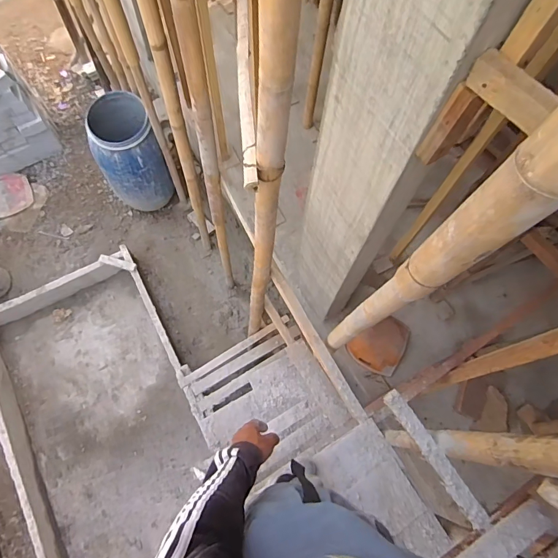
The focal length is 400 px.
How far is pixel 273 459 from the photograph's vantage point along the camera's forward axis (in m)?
1.869

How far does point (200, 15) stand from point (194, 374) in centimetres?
203.5

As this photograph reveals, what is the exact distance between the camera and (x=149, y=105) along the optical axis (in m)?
2.578

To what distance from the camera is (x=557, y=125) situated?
0.374m

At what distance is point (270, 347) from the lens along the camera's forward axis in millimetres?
2619

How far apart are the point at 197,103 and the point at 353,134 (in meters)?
0.573

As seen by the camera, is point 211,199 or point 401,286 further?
point 211,199

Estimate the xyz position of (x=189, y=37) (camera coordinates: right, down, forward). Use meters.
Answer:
(-0.269, -0.726, 1.207)

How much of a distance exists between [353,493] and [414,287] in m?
0.962

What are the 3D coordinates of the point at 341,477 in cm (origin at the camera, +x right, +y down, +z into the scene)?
(22.2, 70.3, 142.2)

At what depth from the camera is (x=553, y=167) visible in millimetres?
394

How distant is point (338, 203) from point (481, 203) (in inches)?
46.47

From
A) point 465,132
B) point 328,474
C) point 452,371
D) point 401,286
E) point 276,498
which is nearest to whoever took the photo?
point 276,498

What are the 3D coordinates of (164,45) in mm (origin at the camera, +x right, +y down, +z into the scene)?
(-468, -955, 1648)

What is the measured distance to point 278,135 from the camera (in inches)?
34.17

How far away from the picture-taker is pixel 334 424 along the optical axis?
1912 mm

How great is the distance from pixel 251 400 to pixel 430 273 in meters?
1.966

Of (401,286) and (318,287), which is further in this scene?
(318,287)

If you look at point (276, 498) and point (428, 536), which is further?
point (428, 536)

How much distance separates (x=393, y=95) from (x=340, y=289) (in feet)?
4.291

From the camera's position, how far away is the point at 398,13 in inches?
36.12

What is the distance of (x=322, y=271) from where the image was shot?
2271 mm

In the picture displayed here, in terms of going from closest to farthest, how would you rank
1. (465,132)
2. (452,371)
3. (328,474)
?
(465,132) → (328,474) → (452,371)
